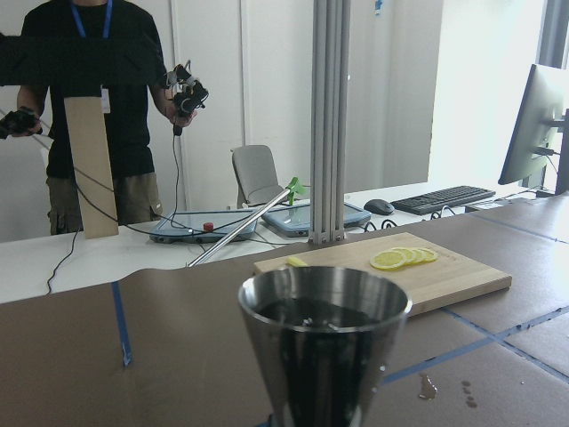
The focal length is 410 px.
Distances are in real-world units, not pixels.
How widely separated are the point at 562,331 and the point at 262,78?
7.992 feet

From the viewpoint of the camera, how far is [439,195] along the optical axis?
4.996 ft

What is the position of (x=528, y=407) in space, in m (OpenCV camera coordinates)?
(0.227, 0.179, 0.383)

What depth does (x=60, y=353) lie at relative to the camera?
1.602 feet

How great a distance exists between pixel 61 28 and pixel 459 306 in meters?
1.59

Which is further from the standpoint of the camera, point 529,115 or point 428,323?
point 529,115

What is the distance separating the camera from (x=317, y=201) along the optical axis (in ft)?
2.55

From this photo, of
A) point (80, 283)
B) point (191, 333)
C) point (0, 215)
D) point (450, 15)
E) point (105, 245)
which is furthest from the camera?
point (450, 15)

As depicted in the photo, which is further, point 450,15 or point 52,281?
point 450,15

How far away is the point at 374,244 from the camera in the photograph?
759 millimetres

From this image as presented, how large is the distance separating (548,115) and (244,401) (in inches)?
49.82

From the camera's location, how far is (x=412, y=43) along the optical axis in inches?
98.79

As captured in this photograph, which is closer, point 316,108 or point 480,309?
point 480,309

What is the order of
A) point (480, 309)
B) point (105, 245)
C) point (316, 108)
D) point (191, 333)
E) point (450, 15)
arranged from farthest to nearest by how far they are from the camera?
point (450, 15), point (105, 245), point (316, 108), point (480, 309), point (191, 333)

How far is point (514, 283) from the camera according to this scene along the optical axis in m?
0.63

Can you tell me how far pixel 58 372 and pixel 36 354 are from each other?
5.5 centimetres

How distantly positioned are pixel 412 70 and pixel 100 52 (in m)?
1.98

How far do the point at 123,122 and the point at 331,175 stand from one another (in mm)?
1080

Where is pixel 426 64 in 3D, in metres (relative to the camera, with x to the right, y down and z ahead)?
(0.841, -0.900, 2.457)

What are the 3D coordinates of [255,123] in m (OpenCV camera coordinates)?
(-0.192, -0.608, 2.713)

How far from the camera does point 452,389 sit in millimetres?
411

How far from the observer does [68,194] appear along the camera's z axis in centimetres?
149.4

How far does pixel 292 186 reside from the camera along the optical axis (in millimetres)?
1374
